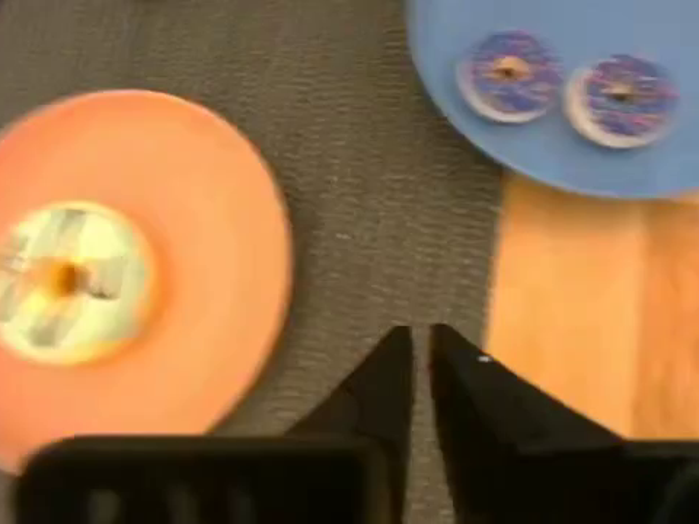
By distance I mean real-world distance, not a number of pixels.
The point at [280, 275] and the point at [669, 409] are 184 mm apart.
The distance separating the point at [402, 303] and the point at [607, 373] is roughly 99 mm.
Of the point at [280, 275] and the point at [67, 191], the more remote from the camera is the point at [67, 191].
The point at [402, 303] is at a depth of 225 mm.
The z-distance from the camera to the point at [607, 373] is 206 mm.
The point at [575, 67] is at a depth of 228 mm.
